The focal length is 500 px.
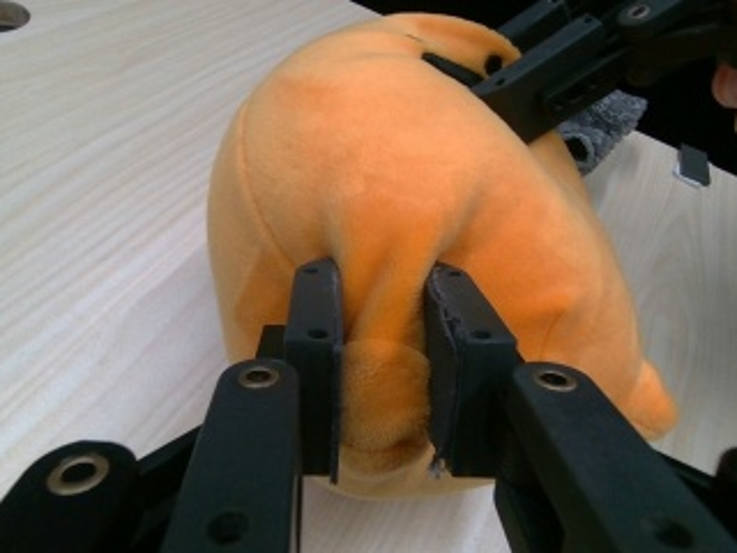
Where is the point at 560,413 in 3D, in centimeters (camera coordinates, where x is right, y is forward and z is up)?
(2.4, 6.5, -1.7)

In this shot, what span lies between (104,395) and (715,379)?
0.921 ft

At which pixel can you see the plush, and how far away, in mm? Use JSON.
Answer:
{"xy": [390, 208], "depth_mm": 96}

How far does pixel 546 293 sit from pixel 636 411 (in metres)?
0.046

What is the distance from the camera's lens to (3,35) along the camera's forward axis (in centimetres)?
30.7

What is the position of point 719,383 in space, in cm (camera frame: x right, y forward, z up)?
(17.2, 25.6, -5.3)

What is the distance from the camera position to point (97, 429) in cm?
17.2

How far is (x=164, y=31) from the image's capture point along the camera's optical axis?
35.4 centimetres

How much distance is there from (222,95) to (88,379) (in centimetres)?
20.7

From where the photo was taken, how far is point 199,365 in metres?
0.196

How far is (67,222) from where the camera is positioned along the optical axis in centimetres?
22.6

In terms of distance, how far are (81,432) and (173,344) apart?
1.81 inches

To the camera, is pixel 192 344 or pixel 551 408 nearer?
pixel 551 408

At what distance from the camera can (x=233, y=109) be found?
310 mm

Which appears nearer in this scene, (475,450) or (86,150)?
(475,450)

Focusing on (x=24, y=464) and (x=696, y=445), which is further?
(x=696, y=445)

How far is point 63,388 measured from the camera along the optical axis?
17.8cm

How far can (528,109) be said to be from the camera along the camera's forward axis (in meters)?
0.146
